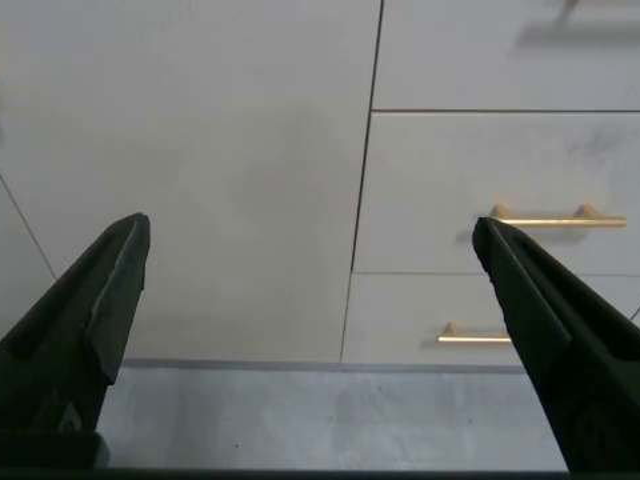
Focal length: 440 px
Camera distance of the spot at 79,124, in cm?

39.3

Does the spot at 550,218 fall at a range of less than 100 centimeters from the camera?

yes

At what distance from the camera does the door at 164,120 appear, in cm?

39.3

